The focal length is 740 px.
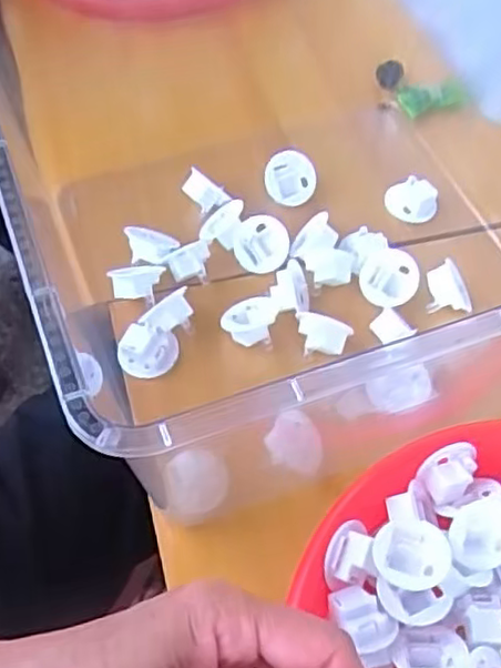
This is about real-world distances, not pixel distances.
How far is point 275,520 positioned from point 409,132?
0.309m

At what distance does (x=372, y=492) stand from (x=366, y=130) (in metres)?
0.289

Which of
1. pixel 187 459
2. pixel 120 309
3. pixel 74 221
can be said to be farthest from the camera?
pixel 74 221

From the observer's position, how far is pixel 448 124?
53.5cm

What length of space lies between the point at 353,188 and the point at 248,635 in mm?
363

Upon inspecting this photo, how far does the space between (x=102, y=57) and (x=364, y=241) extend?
27.7cm

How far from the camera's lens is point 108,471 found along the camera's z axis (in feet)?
1.507

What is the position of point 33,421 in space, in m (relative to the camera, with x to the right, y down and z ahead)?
(-0.139, 0.056, 0.471)

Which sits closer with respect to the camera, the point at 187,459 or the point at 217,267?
the point at 187,459

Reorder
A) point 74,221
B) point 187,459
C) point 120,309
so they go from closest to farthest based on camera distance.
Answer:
point 187,459 → point 120,309 → point 74,221

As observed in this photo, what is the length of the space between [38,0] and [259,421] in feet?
1.236

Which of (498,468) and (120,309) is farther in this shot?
(120,309)

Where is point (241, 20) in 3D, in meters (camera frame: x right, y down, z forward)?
(-0.007, -0.237, 0.578)

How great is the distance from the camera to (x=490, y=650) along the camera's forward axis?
0.311m

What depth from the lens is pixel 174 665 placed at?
8.79 inches

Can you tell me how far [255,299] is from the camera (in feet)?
1.384

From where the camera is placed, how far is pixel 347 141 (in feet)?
1.737

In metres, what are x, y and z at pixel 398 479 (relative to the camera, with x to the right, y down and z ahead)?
(0.071, 0.070, 0.347)

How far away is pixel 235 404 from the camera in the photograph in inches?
14.48

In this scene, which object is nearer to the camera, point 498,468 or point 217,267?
point 498,468

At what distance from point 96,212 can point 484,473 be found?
28.9cm

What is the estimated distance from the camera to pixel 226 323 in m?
0.411

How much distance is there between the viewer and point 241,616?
0.775ft
